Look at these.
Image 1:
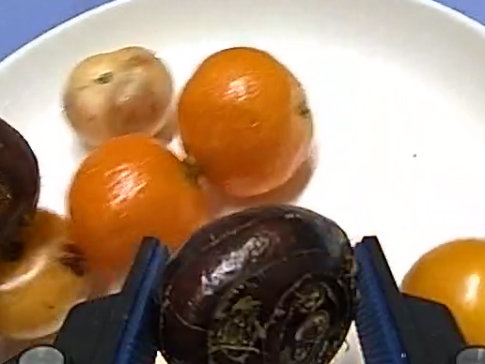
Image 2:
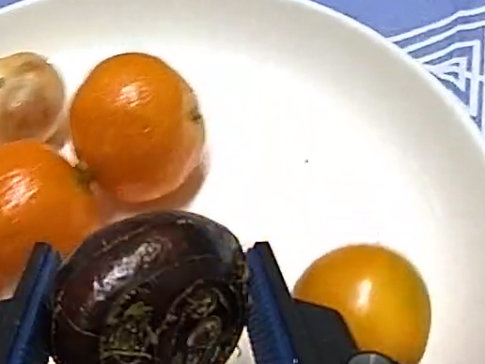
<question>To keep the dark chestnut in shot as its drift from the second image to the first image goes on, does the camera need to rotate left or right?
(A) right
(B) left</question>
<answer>A</answer>
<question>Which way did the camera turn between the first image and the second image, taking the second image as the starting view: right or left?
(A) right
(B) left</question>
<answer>B</answer>
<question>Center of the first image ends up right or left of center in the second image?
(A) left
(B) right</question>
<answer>A</answer>
